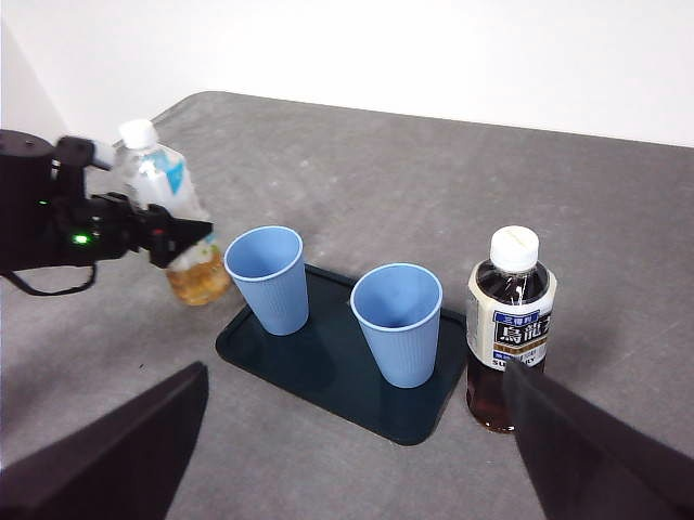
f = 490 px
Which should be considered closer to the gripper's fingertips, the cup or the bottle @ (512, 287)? The bottle.
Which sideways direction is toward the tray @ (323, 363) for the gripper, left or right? Left.
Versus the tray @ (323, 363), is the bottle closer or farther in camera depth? Closer.
